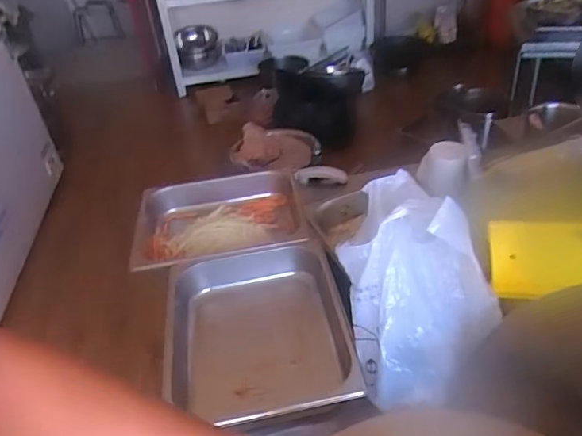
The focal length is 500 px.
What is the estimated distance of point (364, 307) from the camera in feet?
2.08

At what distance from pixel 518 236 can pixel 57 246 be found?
74.42 inches

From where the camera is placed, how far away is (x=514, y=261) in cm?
62.1

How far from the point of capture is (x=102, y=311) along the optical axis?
1920mm

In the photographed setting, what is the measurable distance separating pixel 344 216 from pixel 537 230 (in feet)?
1.39

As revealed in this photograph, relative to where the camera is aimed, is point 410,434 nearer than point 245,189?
Yes

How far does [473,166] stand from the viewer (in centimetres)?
85.7

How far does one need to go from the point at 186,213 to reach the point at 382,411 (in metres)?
0.61

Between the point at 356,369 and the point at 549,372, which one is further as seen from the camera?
the point at 356,369

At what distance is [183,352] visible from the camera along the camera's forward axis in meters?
0.79

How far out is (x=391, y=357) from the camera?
23.79 inches

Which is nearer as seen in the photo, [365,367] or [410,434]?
[410,434]

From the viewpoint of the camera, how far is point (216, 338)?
2.611 ft

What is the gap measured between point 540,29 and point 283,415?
5.864 ft

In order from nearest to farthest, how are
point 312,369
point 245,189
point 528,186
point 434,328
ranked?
point 434,328, point 312,369, point 528,186, point 245,189

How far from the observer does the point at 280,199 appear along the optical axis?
1.08 m

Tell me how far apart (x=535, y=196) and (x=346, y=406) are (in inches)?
17.71

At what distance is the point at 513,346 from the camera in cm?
57.9

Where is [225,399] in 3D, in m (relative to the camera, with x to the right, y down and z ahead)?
(-0.092, 0.259, 0.714)

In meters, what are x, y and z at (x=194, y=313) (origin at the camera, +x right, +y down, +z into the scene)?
(-0.161, 0.159, 0.836)

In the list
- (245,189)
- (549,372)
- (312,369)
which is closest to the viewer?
(549,372)

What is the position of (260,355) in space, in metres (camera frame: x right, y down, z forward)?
(-0.047, 0.209, 0.759)

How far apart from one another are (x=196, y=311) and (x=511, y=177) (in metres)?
0.57
